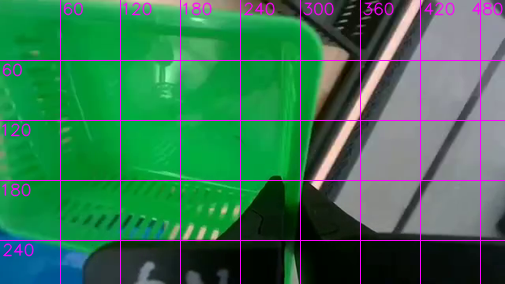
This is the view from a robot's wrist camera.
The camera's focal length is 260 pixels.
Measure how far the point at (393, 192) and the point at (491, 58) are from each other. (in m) 0.93 m
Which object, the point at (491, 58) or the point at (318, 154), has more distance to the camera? The point at (491, 58)
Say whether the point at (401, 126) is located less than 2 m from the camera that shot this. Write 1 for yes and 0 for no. 1
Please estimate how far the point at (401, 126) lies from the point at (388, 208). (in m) 0.48 m
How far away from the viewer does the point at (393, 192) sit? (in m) 1.44 m
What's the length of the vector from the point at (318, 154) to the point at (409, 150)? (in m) 1.40 m
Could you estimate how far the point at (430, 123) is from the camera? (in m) 1.40 m
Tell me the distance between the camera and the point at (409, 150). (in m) 1.40 m
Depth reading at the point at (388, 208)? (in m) 1.45 m
